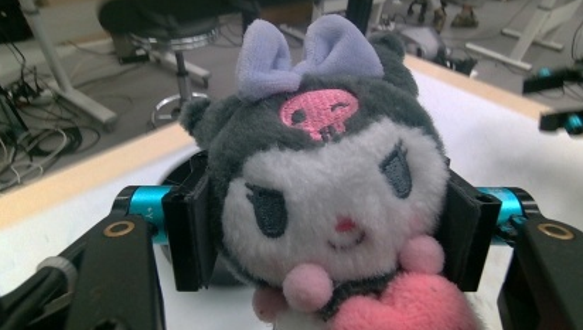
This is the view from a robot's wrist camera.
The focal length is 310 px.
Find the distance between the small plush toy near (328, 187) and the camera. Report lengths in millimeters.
around 71 mm
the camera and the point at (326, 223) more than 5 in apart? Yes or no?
no
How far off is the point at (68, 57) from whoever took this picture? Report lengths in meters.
around 1.859 m
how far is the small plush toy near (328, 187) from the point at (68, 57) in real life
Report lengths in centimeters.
around 235.2 cm
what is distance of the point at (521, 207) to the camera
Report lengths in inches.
around 3.2 in
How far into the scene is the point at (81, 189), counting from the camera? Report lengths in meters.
around 0.323 m
